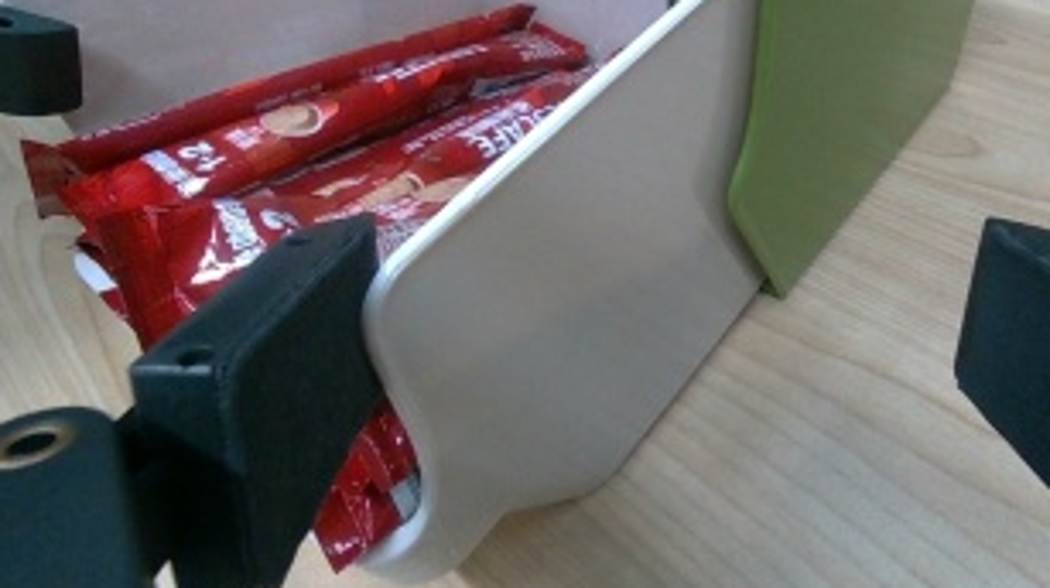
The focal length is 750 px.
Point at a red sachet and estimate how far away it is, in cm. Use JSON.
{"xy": [254, 148], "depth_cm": 17.4}
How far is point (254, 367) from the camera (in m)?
0.063
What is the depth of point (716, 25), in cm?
12.3
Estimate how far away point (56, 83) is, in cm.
16.0
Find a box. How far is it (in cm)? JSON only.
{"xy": [555, 302], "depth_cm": 11.0}
